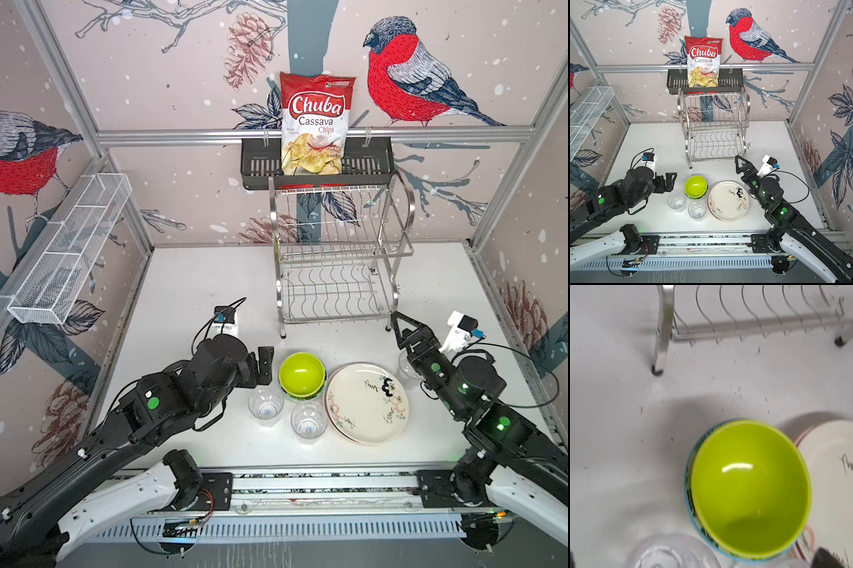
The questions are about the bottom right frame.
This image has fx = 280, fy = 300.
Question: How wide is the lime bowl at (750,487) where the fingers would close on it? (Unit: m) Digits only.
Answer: 0.116

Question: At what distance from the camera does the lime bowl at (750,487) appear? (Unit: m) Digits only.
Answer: 0.292

